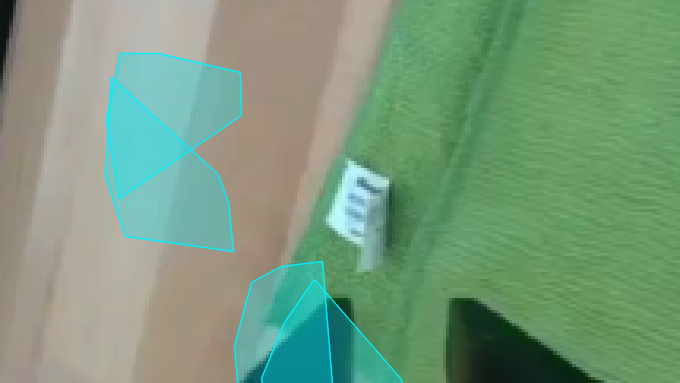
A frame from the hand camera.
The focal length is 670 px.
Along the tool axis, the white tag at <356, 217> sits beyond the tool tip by 8.5 centimeters.
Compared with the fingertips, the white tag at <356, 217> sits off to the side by 0.7 centimeters left.
